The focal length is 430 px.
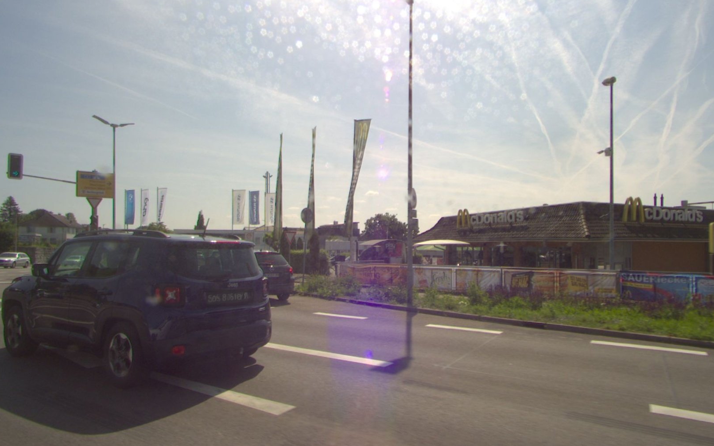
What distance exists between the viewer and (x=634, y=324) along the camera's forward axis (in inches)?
305

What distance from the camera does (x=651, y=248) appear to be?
22902 mm

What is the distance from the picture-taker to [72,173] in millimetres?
26745

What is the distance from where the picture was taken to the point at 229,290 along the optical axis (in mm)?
4561

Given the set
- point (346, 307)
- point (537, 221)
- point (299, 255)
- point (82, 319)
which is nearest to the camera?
point (82, 319)

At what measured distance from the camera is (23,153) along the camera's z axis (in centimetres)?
2512

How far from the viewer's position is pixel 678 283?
44.7 ft

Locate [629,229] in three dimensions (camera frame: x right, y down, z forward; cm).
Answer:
(1287, 30, 2008)

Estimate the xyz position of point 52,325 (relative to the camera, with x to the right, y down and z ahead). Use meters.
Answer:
(-3.75, 1.22, 5.46)

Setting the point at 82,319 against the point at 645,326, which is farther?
the point at 645,326

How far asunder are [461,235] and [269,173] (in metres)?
35.7

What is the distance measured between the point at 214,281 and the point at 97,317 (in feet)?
4.90

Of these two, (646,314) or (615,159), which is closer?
(646,314)

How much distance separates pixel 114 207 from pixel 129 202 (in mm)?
25182

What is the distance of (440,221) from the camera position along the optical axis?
32486 millimetres

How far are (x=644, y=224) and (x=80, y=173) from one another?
31.7 m

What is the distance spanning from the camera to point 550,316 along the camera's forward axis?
887cm

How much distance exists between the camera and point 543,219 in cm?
2269

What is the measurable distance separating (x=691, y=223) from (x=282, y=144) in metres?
24.3

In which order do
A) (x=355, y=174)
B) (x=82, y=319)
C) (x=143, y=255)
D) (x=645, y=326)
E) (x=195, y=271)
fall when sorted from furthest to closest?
(x=355, y=174) → (x=645, y=326) → (x=82, y=319) → (x=143, y=255) → (x=195, y=271)

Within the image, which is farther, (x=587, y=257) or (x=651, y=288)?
(x=587, y=257)

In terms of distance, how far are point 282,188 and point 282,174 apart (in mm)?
926

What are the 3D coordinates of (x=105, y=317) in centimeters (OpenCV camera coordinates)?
(-275, 100, 483)
